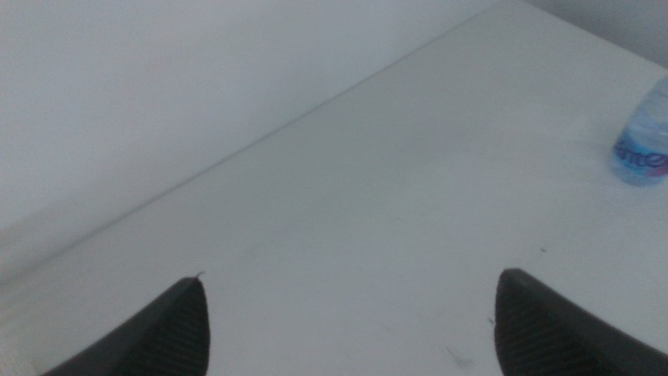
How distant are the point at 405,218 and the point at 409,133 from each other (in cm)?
14.5

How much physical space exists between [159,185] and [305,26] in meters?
0.257

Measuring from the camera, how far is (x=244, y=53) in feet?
1.744

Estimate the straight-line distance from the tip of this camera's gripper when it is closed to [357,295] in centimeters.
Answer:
39.3

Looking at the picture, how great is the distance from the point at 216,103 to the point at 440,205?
290 mm

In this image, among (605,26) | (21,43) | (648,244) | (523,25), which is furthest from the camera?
(605,26)

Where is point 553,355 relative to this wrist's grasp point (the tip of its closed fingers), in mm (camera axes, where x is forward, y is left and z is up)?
(-28, -38, -1)

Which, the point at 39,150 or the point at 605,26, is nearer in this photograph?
the point at 39,150

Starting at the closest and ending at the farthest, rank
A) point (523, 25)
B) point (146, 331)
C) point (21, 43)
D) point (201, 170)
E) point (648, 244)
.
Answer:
point (146, 331), point (21, 43), point (648, 244), point (201, 170), point (523, 25)

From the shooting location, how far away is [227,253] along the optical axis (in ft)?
1.810

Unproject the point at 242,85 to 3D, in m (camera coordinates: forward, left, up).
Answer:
(0.556, 0.107, 0.121)

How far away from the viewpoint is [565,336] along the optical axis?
87 millimetres

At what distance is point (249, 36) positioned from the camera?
1.709 ft

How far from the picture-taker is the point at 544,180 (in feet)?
1.865

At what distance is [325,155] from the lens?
64.1 centimetres

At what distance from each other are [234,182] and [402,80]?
30.0 centimetres

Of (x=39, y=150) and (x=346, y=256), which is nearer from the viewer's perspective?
(x=39, y=150)

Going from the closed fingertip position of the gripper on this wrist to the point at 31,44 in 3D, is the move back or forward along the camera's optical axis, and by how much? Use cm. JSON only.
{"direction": "forward", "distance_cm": 27.0}

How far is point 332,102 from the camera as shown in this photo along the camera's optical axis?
0.704 meters

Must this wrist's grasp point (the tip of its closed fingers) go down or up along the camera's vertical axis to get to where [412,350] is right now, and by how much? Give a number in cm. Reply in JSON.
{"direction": "down", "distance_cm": 12.5}

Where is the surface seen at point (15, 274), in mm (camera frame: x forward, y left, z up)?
(516, 347, -94)

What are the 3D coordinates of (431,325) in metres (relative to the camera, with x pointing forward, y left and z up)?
(0.472, -0.097, -0.137)

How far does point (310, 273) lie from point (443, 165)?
223mm

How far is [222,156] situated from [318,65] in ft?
0.558

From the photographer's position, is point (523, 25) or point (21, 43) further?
point (523, 25)

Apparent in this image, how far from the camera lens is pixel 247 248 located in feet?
1.814

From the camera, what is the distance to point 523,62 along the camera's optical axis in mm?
714
